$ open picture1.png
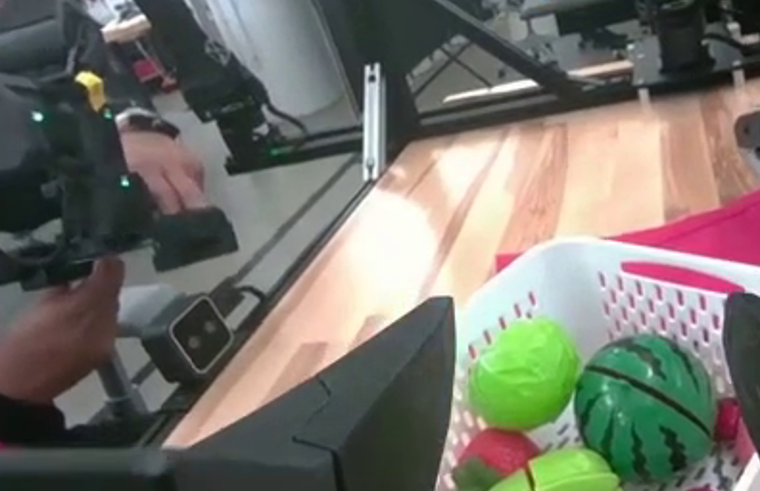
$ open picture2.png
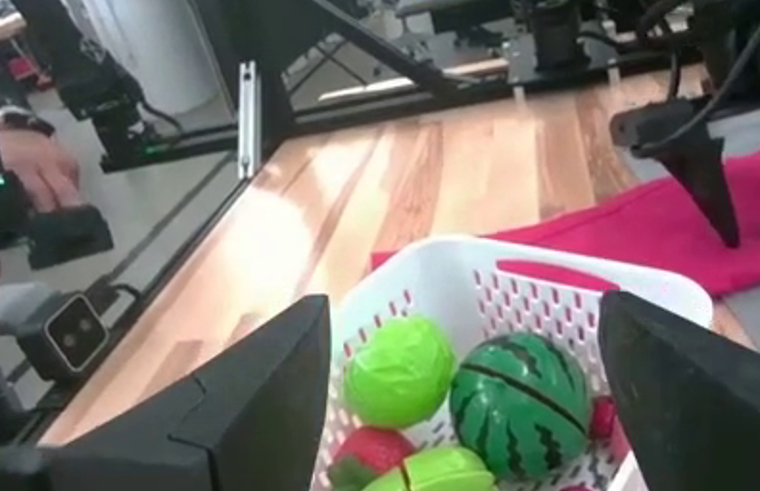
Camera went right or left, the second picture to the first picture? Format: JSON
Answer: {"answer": "left"}
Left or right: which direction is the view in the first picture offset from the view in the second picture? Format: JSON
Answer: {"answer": "left"}
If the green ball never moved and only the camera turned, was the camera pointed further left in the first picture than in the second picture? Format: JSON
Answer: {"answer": "yes"}
